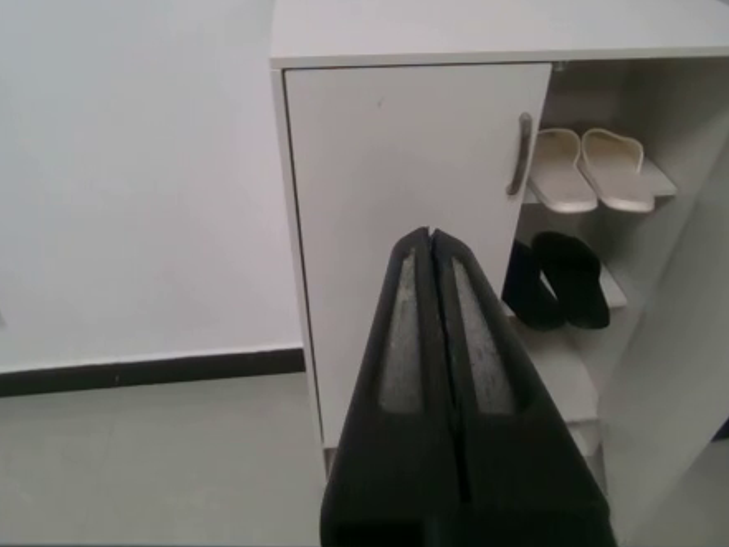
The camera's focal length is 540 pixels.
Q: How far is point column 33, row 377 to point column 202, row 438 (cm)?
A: I get 34.3 cm.
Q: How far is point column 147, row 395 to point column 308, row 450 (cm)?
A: I get 34.2 cm.
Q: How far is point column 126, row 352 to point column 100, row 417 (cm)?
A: I get 13.8 cm.
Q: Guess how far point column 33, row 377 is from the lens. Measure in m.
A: Its depth is about 1.051 m.
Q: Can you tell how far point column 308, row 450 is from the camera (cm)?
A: That's 101.2 cm.
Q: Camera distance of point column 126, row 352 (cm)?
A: About 104.9 cm from the camera.
